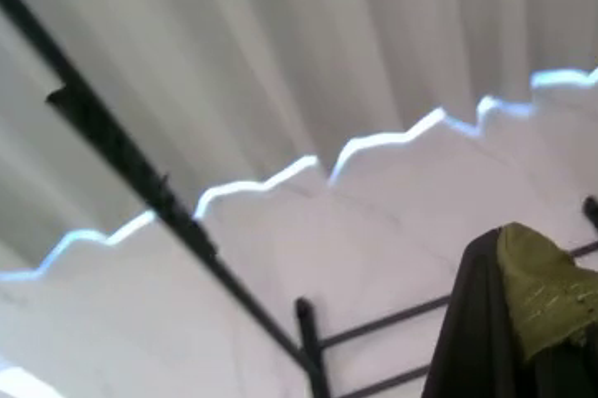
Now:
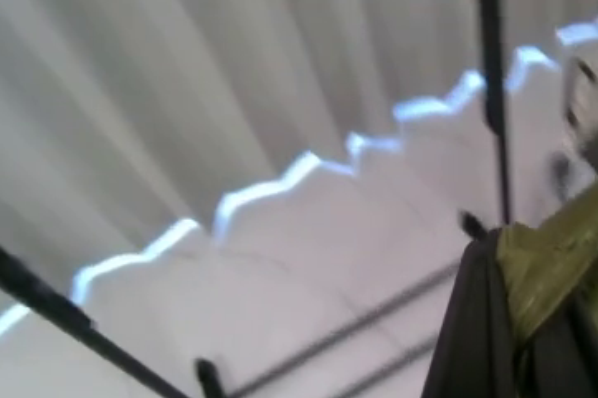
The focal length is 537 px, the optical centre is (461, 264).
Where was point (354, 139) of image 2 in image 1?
[486, 102]
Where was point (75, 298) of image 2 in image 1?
[197, 215]
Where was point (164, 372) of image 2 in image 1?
[267, 303]
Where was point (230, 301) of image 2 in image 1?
[337, 246]
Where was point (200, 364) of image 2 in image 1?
[300, 302]
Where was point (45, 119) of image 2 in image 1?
[199, 39]
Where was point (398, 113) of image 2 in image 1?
[536, 81]
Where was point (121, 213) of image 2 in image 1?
[250, 141]
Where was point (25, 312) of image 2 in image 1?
[150, 220]
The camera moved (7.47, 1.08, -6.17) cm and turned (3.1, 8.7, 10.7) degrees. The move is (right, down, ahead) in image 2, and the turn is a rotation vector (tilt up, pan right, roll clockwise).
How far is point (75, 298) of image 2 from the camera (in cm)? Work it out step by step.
In image 1: (197, 215)
Lens distortion: too large to triangulate
Depth by eye ≈ 137.0 cm
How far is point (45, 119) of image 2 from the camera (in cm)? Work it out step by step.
In image 1: (199, 39)
Lens distortion: too large to triangulate
Depth by eye ≈ 111.9 cm
